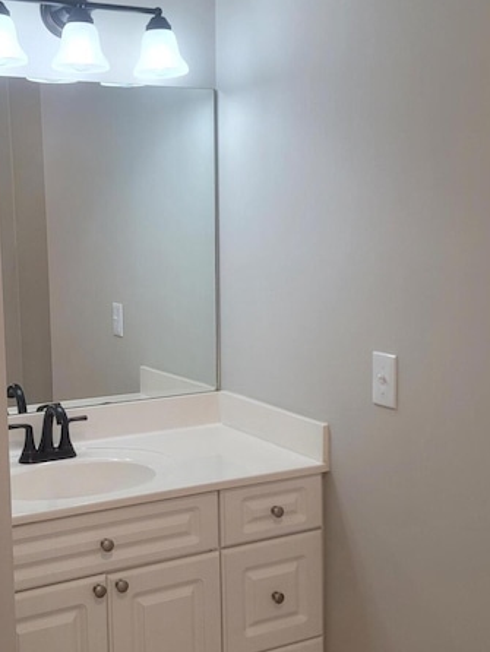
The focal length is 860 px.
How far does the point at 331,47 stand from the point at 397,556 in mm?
1258

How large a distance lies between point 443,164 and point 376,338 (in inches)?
17.7

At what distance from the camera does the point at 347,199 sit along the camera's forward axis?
217cm

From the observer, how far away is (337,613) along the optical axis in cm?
233

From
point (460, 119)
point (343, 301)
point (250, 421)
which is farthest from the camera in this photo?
point (250, 421)

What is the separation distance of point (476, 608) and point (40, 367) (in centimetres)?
130

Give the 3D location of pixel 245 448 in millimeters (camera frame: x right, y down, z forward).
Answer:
(-3, 349, 2474)

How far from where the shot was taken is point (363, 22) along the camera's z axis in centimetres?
207

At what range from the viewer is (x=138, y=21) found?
8.26ft

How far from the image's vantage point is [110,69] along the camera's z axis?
98.6 inches

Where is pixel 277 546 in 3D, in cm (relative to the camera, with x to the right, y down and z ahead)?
(8, 58, 228)

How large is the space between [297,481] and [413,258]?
0.69m

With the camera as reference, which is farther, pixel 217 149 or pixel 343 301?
pixel 217 149

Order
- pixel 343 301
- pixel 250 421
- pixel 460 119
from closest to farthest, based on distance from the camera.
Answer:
1. pixel 460 119
2. pixel 343 301
3. pixel 250 421

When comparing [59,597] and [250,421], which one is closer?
[59,597]

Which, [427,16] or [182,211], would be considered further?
[182,211]

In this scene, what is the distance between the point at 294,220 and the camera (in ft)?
7.74

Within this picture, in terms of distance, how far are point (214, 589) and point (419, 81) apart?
1315mm

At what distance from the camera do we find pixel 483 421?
1.84 meters

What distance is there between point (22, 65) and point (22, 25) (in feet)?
0.39

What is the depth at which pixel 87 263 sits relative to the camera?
8.30ft

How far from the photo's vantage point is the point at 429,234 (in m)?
1.93

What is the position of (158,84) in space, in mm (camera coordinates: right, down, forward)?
(-261, -731, 2575)
